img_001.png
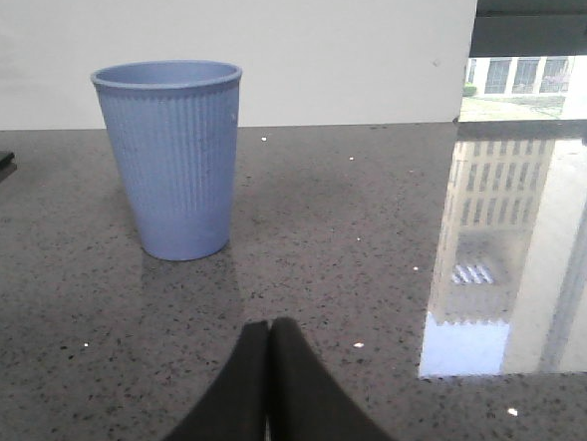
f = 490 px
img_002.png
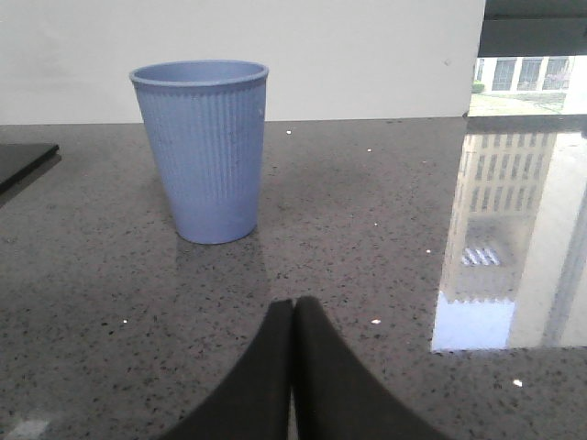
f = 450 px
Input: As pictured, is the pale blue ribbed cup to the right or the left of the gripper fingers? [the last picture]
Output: left
